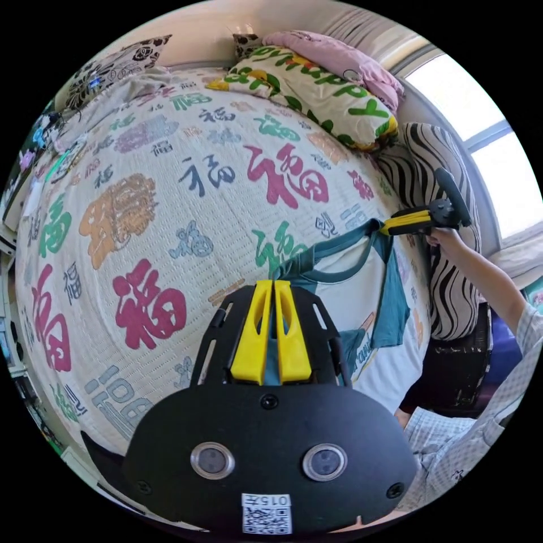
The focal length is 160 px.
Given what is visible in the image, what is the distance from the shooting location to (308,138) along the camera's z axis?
1.239 ft

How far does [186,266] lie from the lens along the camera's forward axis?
0.204 m

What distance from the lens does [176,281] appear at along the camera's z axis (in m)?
0.196

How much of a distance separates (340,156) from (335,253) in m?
0.395

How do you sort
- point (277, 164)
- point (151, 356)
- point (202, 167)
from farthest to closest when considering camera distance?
point (277, 164) > point (202, 167) > point (151, 356)

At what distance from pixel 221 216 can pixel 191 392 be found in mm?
240

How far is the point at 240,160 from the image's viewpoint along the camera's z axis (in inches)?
10.52

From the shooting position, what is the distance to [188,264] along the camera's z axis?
0.674ft

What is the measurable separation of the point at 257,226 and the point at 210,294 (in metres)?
0.130

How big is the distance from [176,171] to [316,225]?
0.287 metres

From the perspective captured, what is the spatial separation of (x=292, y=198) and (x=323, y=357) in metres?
0.292

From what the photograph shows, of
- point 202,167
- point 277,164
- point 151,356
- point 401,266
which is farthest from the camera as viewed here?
point 401,266

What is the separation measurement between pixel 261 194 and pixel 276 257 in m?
0.121

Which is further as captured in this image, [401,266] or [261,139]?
[401,266]

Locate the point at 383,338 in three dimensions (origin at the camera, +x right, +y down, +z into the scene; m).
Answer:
(0.258, 0.144, 0.306)

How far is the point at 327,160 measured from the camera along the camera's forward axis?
0.376m

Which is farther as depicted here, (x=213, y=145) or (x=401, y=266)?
(x=401, y=266)

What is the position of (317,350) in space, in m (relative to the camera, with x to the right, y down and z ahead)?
(0.020, 0.035, 0.069)

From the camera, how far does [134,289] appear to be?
171mm

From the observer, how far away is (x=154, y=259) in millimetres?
189

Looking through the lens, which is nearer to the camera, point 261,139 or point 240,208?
point 240,208

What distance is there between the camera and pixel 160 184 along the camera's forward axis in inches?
8.14

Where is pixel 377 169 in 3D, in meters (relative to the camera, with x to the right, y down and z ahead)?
(0.486, -0.503, 0.545)
